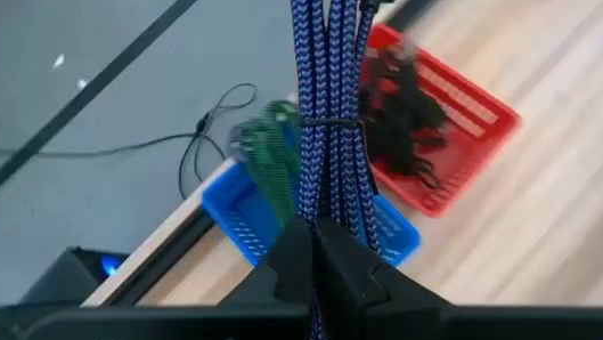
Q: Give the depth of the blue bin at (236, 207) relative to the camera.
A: 35.7 centimeters.
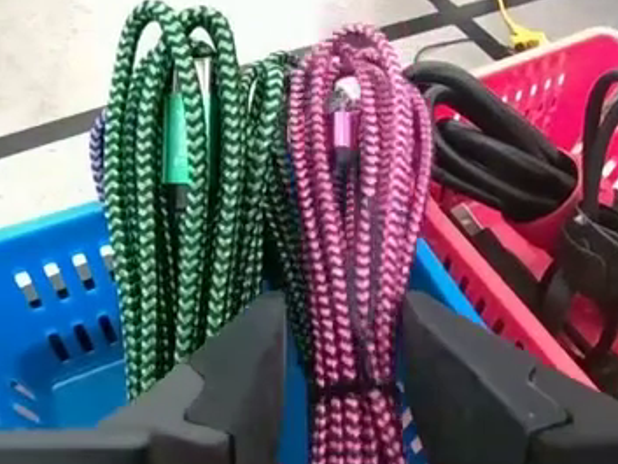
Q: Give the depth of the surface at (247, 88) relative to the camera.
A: 10.6 centimeters.
